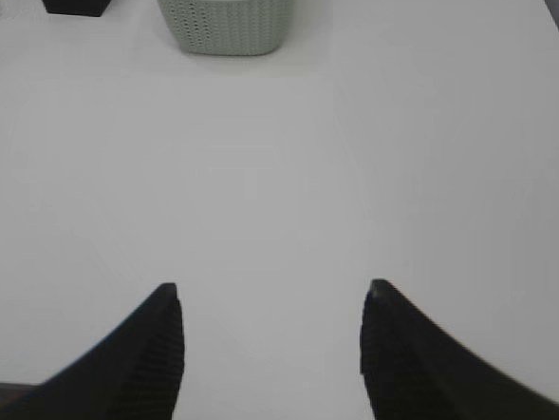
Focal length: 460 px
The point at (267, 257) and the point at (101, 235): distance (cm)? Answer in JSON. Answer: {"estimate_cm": 14.1}
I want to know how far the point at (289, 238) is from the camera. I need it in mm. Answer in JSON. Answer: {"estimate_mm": 389}
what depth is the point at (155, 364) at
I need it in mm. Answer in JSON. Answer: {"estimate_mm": 94}
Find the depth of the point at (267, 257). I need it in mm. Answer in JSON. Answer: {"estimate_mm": 380}
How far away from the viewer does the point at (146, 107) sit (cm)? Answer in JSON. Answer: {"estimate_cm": 47.8}
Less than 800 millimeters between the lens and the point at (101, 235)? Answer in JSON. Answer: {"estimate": true}
